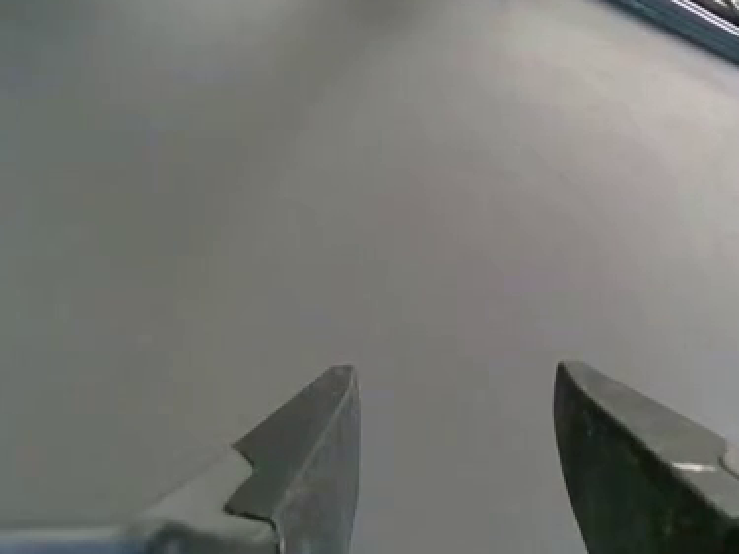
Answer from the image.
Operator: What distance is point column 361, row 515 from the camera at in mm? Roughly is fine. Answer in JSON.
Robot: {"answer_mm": 194}
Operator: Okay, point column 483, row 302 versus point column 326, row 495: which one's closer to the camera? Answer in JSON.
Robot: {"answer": "point column 326, row 495"}
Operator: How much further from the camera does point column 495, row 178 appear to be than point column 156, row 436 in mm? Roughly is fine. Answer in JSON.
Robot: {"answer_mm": 136}
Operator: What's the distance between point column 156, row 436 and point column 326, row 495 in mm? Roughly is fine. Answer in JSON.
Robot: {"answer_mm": 119}
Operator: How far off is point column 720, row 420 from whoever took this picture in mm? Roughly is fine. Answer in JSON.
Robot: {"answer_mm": 286}
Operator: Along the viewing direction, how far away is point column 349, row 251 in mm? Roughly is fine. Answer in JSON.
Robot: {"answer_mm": 253}
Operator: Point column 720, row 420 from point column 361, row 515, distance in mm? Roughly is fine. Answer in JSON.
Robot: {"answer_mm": 187}
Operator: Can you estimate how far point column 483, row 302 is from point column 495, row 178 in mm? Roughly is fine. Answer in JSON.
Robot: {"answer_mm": 81}
